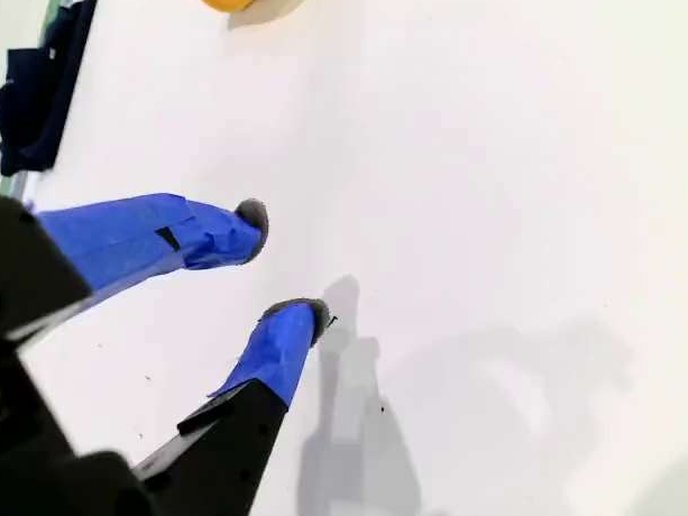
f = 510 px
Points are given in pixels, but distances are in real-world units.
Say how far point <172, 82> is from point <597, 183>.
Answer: 250 millimeters.
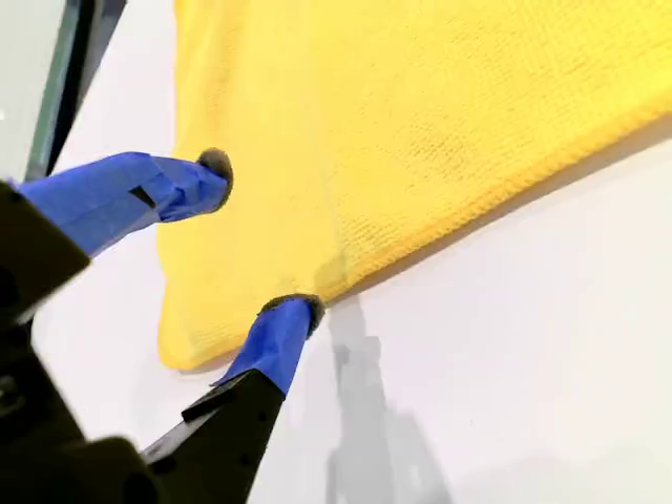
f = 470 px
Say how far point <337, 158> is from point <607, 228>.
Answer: 100 millimeters.
